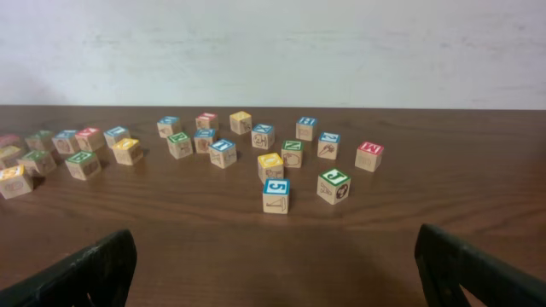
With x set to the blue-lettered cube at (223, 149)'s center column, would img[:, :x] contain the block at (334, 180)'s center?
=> no
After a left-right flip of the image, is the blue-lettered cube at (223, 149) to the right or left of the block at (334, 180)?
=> right
